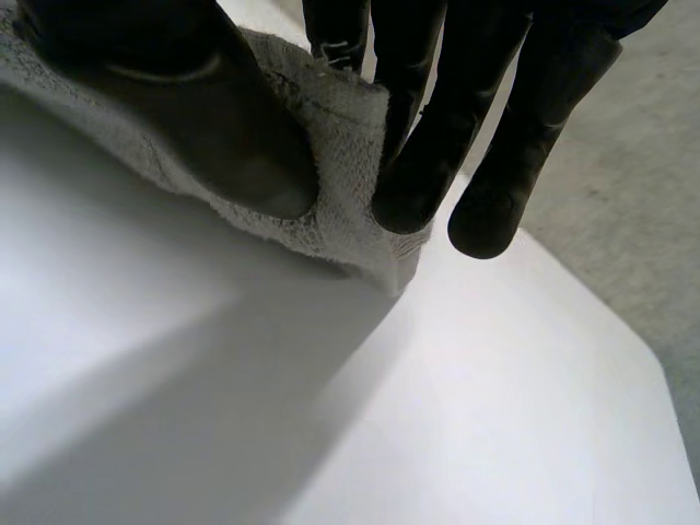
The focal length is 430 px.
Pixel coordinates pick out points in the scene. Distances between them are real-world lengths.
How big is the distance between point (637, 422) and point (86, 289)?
49.1cm

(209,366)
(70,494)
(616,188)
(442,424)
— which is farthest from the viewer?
(616,188)

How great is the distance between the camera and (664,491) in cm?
36.8

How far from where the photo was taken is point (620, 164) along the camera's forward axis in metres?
0.600

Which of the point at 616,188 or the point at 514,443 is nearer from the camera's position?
the point at 514,443

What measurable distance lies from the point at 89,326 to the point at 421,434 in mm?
180

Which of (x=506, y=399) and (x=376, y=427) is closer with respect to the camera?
(x=376, y=427)

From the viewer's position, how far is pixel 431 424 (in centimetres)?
25.4

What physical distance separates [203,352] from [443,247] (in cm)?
29.2

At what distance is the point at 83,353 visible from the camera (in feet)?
0.568

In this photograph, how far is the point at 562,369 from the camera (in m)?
0.400

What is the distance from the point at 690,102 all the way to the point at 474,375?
50.7cm

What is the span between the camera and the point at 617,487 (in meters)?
0.325

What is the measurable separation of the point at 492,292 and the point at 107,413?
35.8 centimetres

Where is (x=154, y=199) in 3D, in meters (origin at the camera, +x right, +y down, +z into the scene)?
(-0.107, -0.033, 0.241)

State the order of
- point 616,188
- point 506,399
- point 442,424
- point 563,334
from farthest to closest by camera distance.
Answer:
point 616,188 > point 563,334 > point 506,399 > point 442,424

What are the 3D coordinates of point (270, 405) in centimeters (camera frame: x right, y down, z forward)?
(-3.6, 7.0, 20.5)

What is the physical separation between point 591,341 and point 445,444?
1.109 feet

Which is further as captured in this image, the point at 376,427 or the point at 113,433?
the point at 376,427

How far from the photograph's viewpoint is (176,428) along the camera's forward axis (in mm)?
175

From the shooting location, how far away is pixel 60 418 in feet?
0.510

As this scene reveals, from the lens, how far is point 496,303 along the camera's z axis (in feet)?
1.361

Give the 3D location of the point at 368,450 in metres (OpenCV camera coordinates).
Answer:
(0.011, 0.097, 0.218)
